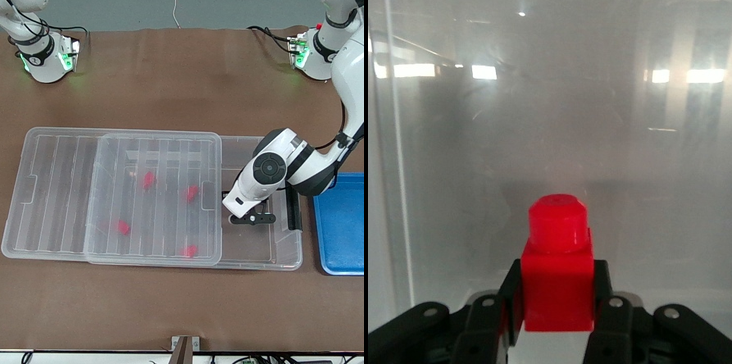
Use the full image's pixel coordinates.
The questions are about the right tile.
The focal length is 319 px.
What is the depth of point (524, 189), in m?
0.189
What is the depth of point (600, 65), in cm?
17.2
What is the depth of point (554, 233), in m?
0.132
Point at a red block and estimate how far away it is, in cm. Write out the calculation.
Pixel: (558, 270)
Edges: (520, 263), (593, 263)
Span in pixels = 593 - 520 = 73 px
Actual span ≈ 3.1 cm
Distance from the camera = focal length × actual span / span in pixels = 319 × 3.1 / 73 = 13.5 cm
